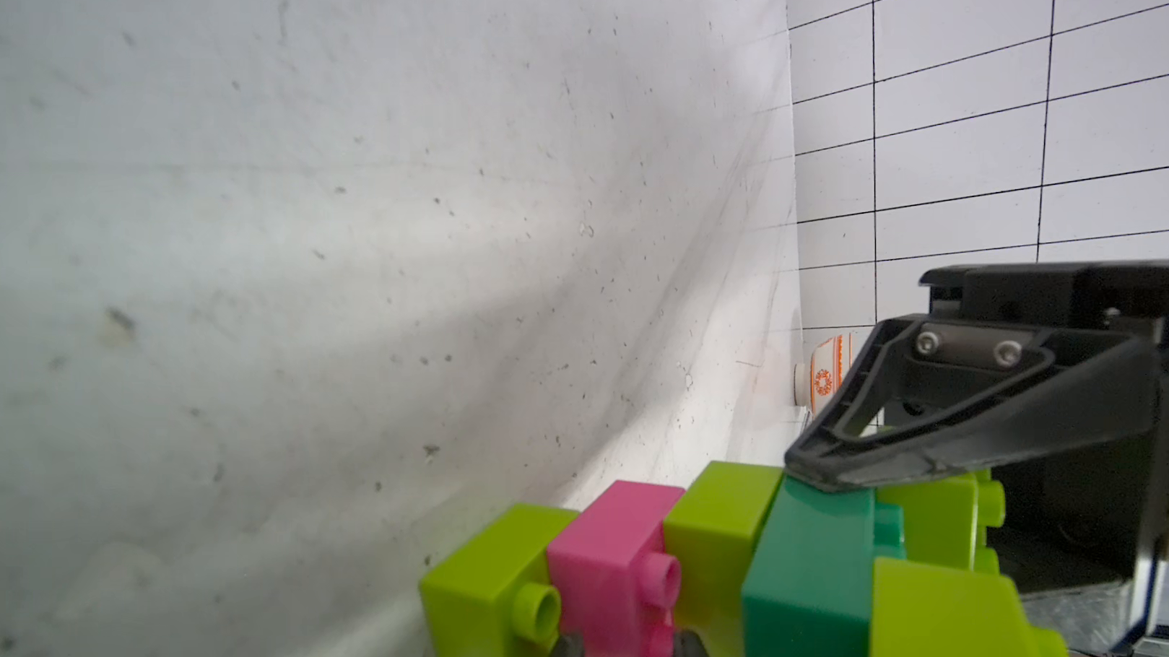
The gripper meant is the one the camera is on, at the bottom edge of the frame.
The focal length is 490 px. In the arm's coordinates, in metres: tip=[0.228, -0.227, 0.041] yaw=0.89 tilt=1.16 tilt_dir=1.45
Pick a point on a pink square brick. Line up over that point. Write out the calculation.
Pink square brick: at (610, 573)
Spot straight below the gripper: (599, 651)
Error right in the picture ≈ -0.005 m (measured parallel to the ground, though from here the point appears right of the landing spot)
Error up in the picture ≈ 0.016 m
Picture right, in the arm's axes = (cos(yaw), sin(yaw)) = (cos(0.89), sin(0.89)) = (0.629, 0.777)
Picture up, in the arm's axes = (-sin(yaw), cos(yaw)) = (-0.777, 0.629)
Move = error right · picture right + error up · picture up = -0.005 · (0.629, 0.777) + 0.016 · (-0.777, 0.629) = (-0.016, 0.006) m
Target = tip + move = (0.228, -0.227) + (-0.016, 0.006) = (0.212, -0.221) m
Length of the move = √((-0.016)² + 0.006²) = 0.017 m
Already lined up (within 0.02 m)? 0.017 < 0.02, so yes
